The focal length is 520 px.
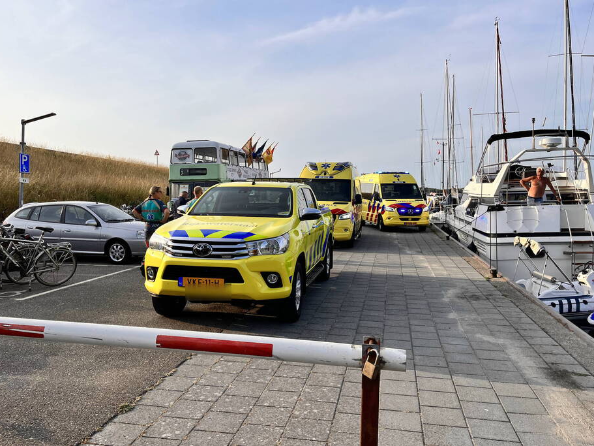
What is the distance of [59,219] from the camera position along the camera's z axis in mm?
12237

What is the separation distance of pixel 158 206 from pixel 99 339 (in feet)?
24.9

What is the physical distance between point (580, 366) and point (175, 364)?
386 centimetres

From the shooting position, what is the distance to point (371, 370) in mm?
2060

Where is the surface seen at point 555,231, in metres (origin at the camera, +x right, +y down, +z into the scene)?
(5.73, 0.19, 11.49)

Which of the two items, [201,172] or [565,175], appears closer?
[565,175]

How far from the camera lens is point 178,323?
6.41m

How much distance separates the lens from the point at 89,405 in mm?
3910

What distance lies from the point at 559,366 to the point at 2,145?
31.8m

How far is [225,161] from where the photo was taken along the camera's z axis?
22.0m

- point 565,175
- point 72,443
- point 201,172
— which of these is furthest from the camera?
point 201,172

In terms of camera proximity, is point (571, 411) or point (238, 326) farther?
point (238, 326)

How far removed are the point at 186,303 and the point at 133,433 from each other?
3.89 meters

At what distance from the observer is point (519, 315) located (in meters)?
7.08

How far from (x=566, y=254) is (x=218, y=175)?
44.2ft

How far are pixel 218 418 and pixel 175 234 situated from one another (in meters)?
2.94

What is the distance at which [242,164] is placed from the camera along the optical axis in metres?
25.0

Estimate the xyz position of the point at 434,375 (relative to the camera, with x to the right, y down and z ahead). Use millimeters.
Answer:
(1252, 1383, 4721)

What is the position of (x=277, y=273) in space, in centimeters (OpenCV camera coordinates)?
(-23, 60, 608)

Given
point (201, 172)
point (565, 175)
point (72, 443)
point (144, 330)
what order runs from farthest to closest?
point (201, 172) > point (565, 175) > point (72, 443) > point (144, 330)

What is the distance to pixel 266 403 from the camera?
4014 millimetres

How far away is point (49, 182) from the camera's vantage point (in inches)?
936
